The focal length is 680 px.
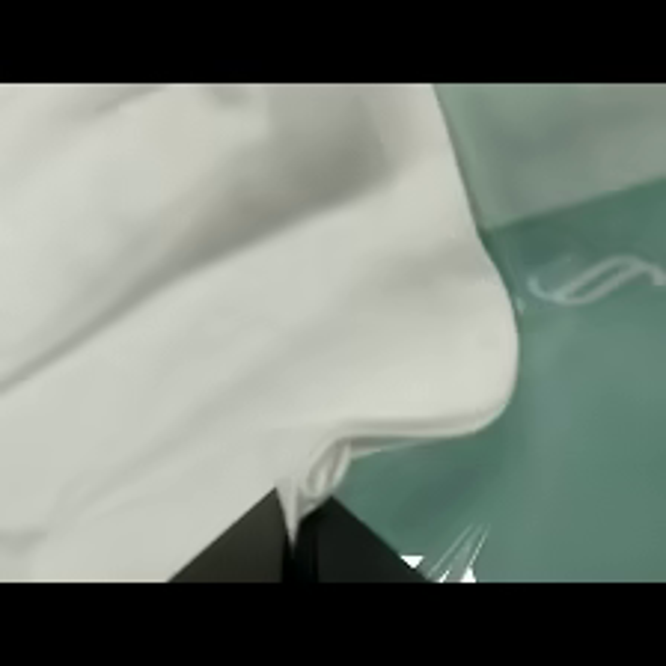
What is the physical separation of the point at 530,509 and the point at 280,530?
10.2 cm

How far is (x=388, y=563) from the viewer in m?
0.139

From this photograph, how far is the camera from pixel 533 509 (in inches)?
8.73

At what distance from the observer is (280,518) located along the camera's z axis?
16.6 centimetres

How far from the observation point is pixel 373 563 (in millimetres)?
139

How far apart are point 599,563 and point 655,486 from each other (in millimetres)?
34

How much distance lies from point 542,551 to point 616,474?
4.0 centimetres

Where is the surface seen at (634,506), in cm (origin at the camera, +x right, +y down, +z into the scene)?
(10.1, 4.0, 20.1)

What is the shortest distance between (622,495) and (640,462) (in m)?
0.013

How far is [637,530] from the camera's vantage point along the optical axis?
20.3cm

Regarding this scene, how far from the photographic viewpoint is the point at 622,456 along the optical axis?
0.649 ft

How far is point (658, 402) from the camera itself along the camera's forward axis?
7.33 inches

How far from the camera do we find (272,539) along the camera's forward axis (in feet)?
0.501

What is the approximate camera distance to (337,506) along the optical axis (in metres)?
0.174

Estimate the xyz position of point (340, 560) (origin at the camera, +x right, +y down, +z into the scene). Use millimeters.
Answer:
(11, 40, 142)

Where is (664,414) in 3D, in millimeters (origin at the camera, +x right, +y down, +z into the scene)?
(102, 12, 186)
